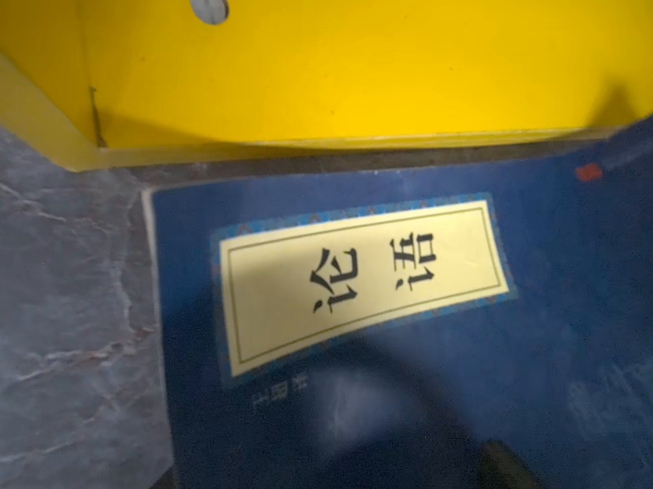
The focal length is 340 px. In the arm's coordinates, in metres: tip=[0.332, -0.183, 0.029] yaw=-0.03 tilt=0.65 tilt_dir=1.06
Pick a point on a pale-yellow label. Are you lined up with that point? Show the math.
Pale-yellow label: pixel (322, 280)
Spot straight below the gripper: (326, 446)
Error right in the picture ≈ -0.006 m
Error up in the picture ≈ 0.047 m
Picture right, in the arm's axes = (cos(yaw), sin(yaw)) = (cos(-0.03), sin(-0.03)) = (1.000, -0.030)
Picture up, in the arm's axes = (-sin(yaw), cos(yaw)) = (0.030, 1.000)
Move = error right · picture right + error up · picture up = -0.006 · (1.000, -0.030) + 0.047 · (0.030, 1.000) = (-0.005, 0.047) m
New position = tip + move = (0.332, -0.183) + (-0.005, 0.047) = (0.327, -0.136) m
Length of the move = √((-0.005)² + 0.047²) = 0.047 m
Lined up (within 0.02 m)? 0.047 ≥ 0.02, so no
